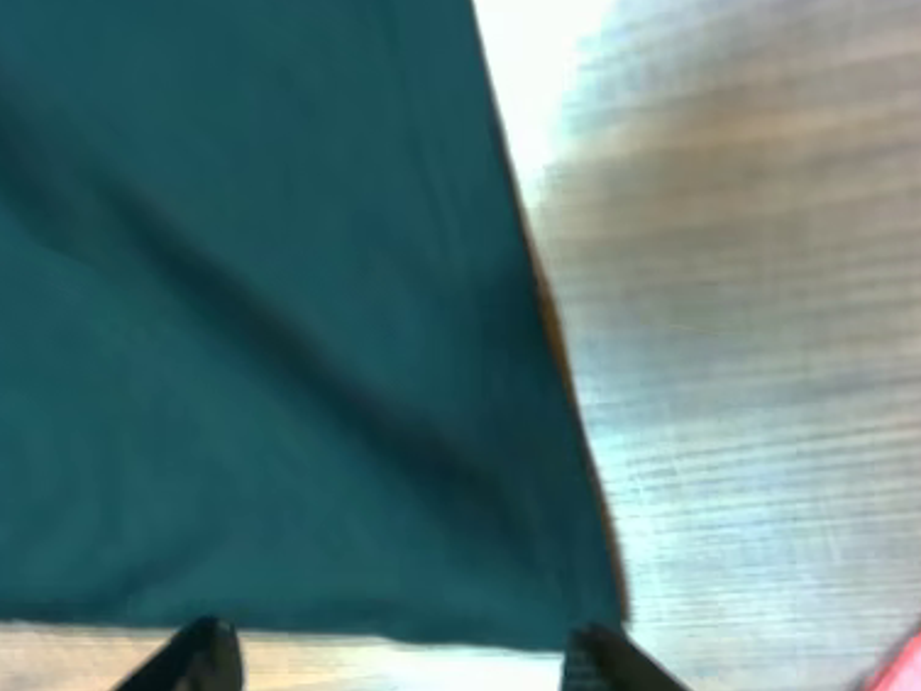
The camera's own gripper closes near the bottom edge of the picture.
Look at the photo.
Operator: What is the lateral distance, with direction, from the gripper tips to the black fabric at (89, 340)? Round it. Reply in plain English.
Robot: The arm's lateral step to align the jaws with the black fabric at (89, 340) is 9 cm to the left.
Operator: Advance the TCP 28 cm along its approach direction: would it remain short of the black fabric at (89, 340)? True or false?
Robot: False
